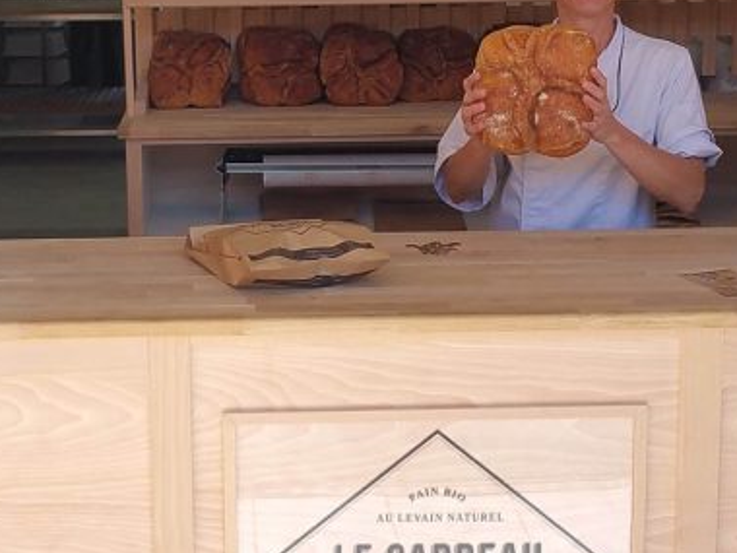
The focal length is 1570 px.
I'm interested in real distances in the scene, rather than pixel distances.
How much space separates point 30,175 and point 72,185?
0.41 metres

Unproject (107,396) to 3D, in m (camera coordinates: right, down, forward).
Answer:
(-0.35, 0.16, 2.14)

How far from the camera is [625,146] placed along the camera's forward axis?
110 inches

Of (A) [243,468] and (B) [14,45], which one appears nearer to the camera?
(A) [243,468]

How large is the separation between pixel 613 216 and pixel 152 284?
1.15 m

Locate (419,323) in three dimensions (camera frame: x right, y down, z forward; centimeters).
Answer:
(7, 6, 213)

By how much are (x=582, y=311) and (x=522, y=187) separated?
39.4 inches

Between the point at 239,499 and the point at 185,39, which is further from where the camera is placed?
the point at 185,39

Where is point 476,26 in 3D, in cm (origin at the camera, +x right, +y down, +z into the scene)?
(36, -83, 518)

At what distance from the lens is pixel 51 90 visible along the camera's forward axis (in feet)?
34.6

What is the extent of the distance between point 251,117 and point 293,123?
0.45ft

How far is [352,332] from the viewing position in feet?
6.99

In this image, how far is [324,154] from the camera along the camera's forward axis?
4820 mm

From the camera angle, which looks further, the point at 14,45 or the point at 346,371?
the point at 14,45

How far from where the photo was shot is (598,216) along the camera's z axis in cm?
313

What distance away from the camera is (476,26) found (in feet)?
17.0

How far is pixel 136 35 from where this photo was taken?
4839 millimetres

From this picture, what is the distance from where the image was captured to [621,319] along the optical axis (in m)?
2.13

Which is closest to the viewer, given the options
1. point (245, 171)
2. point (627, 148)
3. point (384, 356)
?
point (384, 356)

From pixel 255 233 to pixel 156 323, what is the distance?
11.4 inches

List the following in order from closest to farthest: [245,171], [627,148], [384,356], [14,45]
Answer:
[384,356]
[627,148]
[245,171]
[14,45]

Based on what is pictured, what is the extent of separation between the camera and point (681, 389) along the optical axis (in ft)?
7.13

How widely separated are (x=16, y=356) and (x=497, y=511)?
0.69 meters
